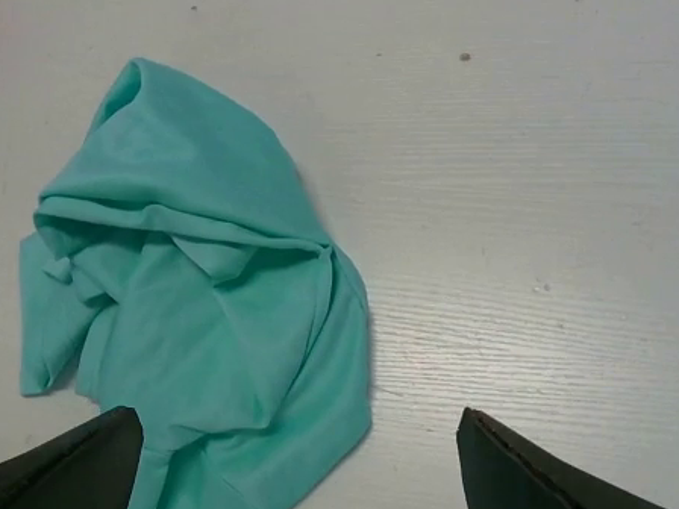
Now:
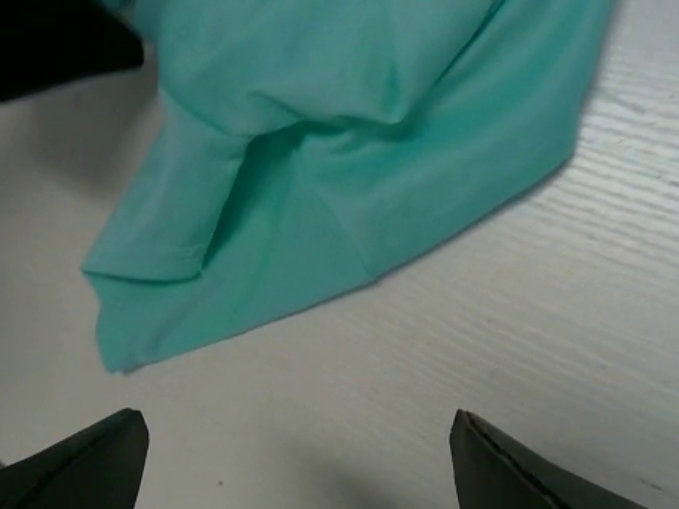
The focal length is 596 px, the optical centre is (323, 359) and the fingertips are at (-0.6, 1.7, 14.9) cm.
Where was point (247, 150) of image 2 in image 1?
[171, 459]
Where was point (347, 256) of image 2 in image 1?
out of view
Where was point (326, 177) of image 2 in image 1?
[226, 466]
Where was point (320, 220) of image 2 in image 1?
[227, 493]
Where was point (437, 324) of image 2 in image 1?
out of view
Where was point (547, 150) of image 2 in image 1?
[356, 424]
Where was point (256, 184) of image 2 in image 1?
[179, 478]
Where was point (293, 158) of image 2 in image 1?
[202, 457]
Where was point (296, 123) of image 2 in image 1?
[201, 436]
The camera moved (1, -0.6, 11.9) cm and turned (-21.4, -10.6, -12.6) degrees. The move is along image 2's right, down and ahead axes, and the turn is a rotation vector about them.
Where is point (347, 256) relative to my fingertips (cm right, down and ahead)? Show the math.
In image 1: out of view, so can't triangulate
Depth ≈ 22.6 cm
Right of the camera = (x − centre x) × depth / focal length = (347 − 323) × 22.6 / 596 = 0.9 cm
Down from the camera = (y − centre y) × depth / focal length = (256 − 359) × 22.6 / 596 = -3.9 cm
Offset = (right, down, depth) − fingertips = (0.9, -3.9, 22.6) − (-0.6, 1.7, 14.9) = (1.5, -5.6, 7.7) cm
Would closing now pinch that exact spot? no
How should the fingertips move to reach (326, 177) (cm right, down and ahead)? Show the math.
In image 1: (226, 466)
Lens distortion: small
Corrected for the turn = (226, 466) rotated by (21.4, 10.6, 12.6) degrees = (341, 230)
Parallax in y = 230 − 177 = 53 px
Pixels from centre = 230 − 359 = -129 px
Depth = (focal length × move down − pixels from centre × move ahead) / parallax = (596 × (-0.6) − (-129) × 11.9) / 53 = (-357.6 − (-1535.1)) / 53 = 1177.5 / 53 = 22.2 cm
Right of the camera = (x − centre x) × depth / focal length = (326 − 323) × 22.2 / 596 = 0.1 cm
Down from the camera = (y − centre y) × depth / focal length = (177 − 359) × 22.2 / 596 = -6.8 cm
Offset = (right, down, depth) − fingertips = (0.1, -6.8, 22.2) − (-0.6, 1.7, 14.9) = (0.7, -8.5, 7.3) cm
Would closing now pinch that exact spot? no
